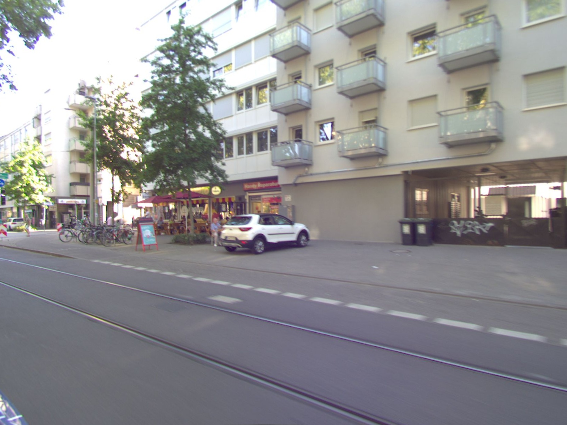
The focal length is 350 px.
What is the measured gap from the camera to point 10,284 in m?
7.79

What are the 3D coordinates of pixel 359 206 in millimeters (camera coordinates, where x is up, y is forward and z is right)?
(285, 16502, 3501)

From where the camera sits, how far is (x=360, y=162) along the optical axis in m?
16.2

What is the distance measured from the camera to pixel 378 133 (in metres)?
14.7

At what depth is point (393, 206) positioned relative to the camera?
610 inches

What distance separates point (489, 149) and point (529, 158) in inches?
47.2

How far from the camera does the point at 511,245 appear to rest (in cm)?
1300

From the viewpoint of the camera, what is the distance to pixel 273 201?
21.1 metres

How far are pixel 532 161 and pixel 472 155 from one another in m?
2.07

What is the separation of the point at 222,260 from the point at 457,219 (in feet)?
30.1

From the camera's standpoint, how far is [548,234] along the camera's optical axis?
12.3 metres

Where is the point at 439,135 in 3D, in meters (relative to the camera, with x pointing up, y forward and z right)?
(2.72, 13.16, 5.68)

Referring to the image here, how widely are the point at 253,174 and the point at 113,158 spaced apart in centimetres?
1009

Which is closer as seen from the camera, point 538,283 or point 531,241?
point 538,283

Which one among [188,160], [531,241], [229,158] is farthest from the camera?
[229,158]

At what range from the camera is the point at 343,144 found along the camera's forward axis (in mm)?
15374

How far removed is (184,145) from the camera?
59.9 feet

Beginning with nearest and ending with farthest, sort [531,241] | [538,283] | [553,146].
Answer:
[538,283], [553,146], [531,241]

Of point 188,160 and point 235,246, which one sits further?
point 188,160

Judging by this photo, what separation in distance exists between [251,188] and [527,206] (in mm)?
13866

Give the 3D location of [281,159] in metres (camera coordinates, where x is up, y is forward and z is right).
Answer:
(2.53, 17.56, -0.08)

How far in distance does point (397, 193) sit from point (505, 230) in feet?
13.3

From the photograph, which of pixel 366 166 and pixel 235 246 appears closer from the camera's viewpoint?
pixel 235 246
